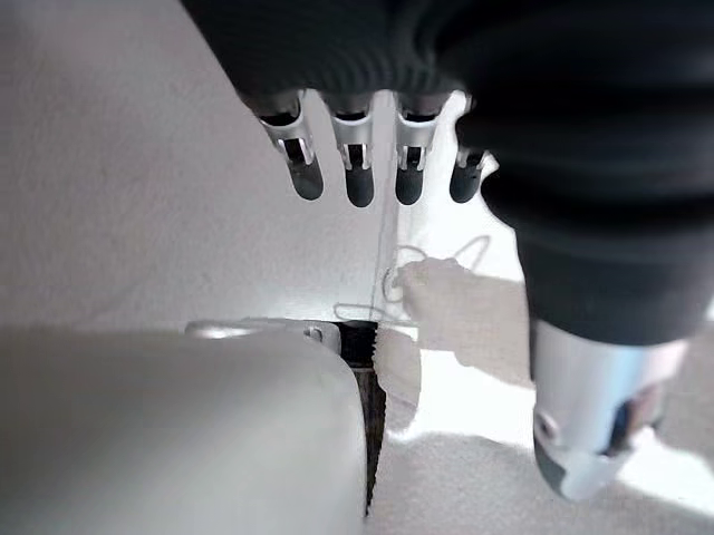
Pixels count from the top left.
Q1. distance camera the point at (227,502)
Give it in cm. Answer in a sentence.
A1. It's about 15 centimetres away.

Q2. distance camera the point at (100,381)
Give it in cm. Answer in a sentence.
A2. It's about 16 centimetres away.

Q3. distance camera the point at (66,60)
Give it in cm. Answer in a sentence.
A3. It's about 57 centimetres away.

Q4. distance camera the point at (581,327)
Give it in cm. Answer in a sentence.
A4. It's about 7 centimetres away.

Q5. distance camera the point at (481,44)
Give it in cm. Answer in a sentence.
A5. It's about 6 centimetres away.

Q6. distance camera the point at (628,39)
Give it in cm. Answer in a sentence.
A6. It's about 5 centimetres away.

